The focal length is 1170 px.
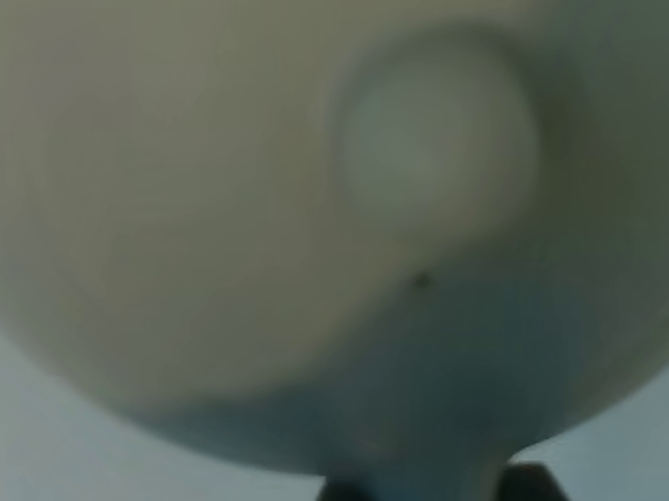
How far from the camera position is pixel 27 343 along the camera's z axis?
7.08 inches

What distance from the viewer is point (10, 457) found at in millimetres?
189

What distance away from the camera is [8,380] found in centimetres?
18.5

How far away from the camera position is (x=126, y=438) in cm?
19.2

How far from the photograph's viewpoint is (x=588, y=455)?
0.701 ft

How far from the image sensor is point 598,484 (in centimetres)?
21.6

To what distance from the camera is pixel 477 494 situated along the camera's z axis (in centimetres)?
11.0

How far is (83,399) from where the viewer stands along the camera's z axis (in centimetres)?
18.8

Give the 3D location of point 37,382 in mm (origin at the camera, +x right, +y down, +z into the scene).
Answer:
(-46, 20, 186)

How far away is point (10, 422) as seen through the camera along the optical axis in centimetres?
18.7
